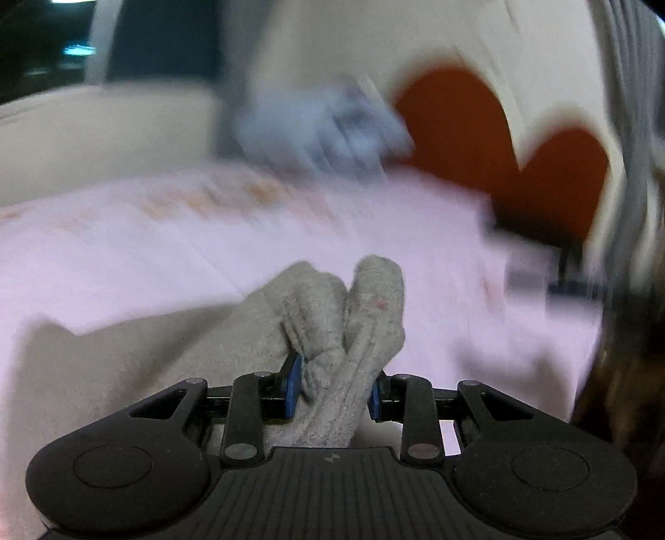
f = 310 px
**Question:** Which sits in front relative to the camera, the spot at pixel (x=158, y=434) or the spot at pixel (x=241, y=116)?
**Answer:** the spot at pixel (x=158, y=434)

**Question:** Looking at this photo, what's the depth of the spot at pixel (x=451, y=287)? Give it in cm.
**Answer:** 37.9 centimeters

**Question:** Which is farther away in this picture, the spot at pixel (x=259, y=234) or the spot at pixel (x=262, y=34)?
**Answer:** the spot at pixel (x=262, y=34)

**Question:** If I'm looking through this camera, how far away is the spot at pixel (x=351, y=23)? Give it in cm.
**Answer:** 119.4 centimeters

